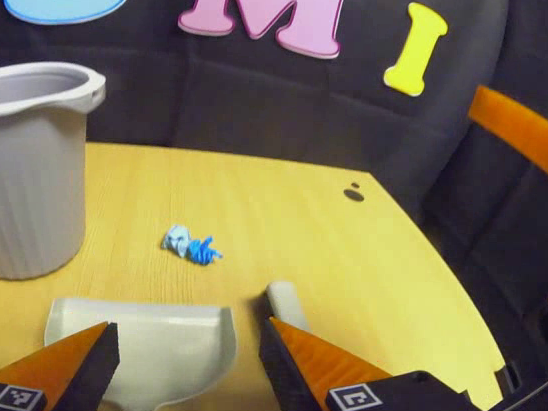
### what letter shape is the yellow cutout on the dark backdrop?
a capital letter I

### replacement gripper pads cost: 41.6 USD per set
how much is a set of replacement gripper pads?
41.6 USD

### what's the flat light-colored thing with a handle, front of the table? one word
dustpan

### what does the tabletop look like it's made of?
It looks like light yellowish wood or wood laminate.

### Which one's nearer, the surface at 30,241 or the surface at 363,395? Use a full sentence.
Depth-wise, of the surface at 30,241 and the surface at 363,395, the nearer is the surface at 363,395.

